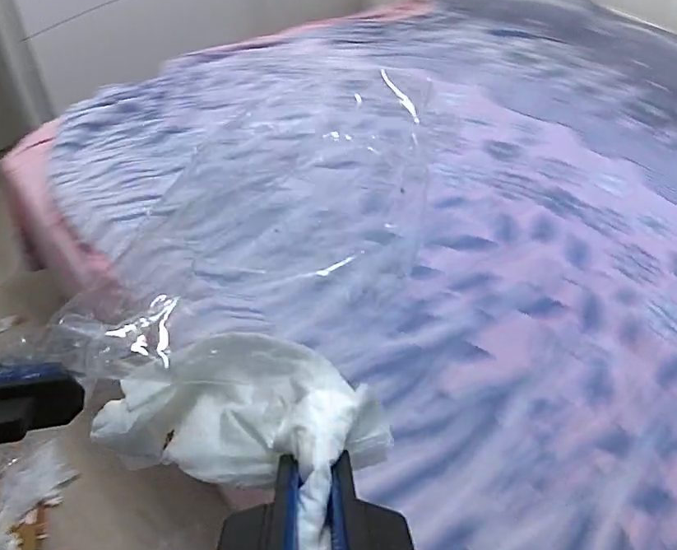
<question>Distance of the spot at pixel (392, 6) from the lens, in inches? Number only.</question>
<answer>69.2</answer>
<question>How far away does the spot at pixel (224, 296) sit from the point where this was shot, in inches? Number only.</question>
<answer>22.7</answer>
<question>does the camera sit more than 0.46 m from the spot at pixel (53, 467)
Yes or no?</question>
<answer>Yes.</answer>
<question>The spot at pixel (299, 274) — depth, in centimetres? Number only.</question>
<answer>62.7</answer>
